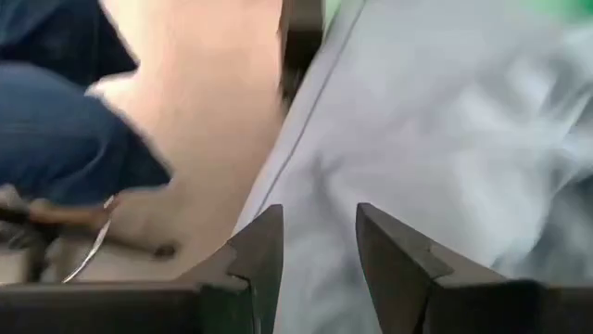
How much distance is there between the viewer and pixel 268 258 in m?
0.07

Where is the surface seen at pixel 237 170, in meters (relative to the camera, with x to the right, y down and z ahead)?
(-0.208, 0.008, 1.067)

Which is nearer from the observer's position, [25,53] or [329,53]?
[329,53]

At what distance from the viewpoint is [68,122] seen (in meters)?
0.40

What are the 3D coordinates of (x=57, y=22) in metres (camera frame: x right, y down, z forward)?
(-0.403, -0.245, 0.505)

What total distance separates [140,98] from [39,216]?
51.3 cm

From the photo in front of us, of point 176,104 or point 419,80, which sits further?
point 176,104

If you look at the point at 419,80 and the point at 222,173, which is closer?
the point at 419,80

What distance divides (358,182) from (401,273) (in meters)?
0.10

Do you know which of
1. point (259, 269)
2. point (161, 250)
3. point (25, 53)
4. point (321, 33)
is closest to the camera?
point (259, 269)

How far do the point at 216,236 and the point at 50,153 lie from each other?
648 millimetres

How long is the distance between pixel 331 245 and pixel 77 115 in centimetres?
41.9

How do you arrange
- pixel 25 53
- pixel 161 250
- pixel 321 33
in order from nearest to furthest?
1. pixel 321 33
2. pixel 25 53
3. pixel 161 250

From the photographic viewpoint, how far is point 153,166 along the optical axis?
585mm

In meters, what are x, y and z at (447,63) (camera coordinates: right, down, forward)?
(0.107, -0.074, 0.213)

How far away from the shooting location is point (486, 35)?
0.22 m

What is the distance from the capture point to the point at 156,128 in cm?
108.1

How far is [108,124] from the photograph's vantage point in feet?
1.43

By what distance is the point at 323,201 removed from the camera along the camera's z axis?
6.81 inches

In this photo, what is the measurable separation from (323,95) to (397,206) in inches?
3.41

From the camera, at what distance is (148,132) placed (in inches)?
42.30

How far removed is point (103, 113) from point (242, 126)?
0.69m

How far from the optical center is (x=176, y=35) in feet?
3.96
